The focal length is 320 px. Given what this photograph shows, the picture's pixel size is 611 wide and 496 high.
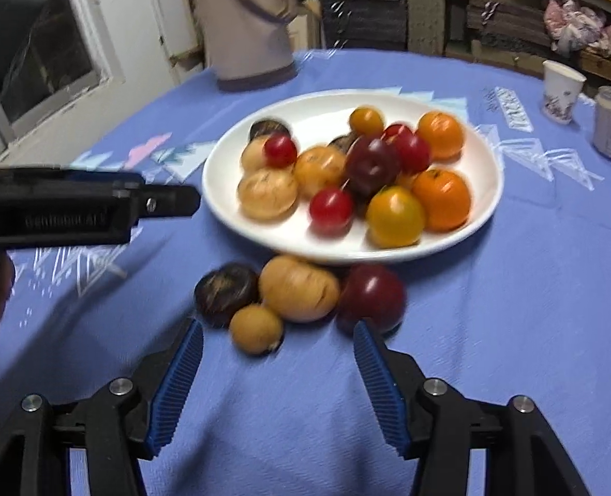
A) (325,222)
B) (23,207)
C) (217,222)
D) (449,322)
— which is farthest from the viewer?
(217,222)

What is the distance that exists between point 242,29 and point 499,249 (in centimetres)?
48.9

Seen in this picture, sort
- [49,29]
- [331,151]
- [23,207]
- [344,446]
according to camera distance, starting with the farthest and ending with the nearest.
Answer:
[49,29] > [331,151] > [344,446] > [23,207]

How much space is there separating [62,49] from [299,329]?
1.61 meters

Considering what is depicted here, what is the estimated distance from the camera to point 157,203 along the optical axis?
0.14 meters

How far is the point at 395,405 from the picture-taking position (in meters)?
0.08

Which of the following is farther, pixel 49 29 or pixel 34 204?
pixel 49 29

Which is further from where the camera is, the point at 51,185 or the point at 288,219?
the point at 288,219

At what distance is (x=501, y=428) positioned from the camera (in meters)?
0.07

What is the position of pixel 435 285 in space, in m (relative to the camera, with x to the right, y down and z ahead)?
(0.086, 0.024, 0.196)

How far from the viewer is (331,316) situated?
0.622 feet

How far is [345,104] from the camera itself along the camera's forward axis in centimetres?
34.5

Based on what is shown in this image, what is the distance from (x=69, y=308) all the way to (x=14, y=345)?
77mm

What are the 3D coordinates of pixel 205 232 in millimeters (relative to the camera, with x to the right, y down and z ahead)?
(-84, -13, 258)

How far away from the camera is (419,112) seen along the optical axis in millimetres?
313

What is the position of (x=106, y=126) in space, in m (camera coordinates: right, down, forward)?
(-0.894, -0.559, 1.160)

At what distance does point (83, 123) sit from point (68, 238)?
1409 mm

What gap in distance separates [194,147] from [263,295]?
0.919 ft

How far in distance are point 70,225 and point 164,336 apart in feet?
0.40

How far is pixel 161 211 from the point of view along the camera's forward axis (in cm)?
14.6

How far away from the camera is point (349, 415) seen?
0.483ft

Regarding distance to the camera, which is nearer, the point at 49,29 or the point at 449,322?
the point at 449,322

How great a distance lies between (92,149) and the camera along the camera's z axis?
0.43 metres
